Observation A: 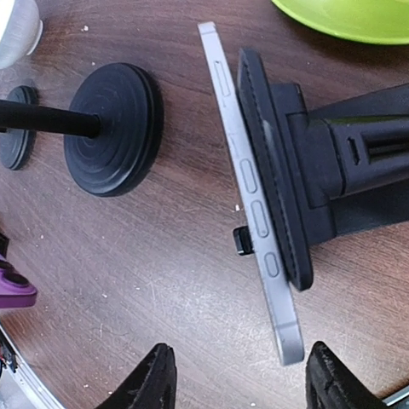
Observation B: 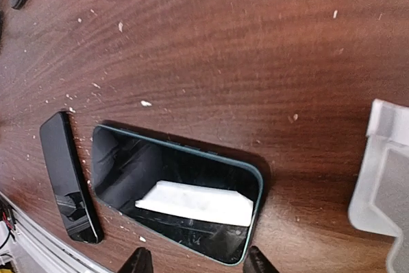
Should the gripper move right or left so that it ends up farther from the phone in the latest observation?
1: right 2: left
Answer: 1: right
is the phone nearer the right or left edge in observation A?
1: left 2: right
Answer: 2: right
